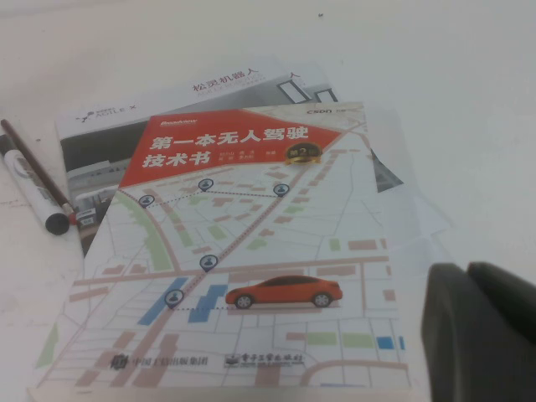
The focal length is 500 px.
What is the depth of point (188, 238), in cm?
30.2
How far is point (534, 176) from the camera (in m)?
0.329
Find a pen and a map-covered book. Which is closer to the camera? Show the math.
Pen: at (47, 209), depth ≈ 36.1 cm
Map-covered book: at (239, 271), depth ≈ 27.6 cm
Depths: 27.6 < 36.1
Closer: map-covered book
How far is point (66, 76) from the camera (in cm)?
55.1
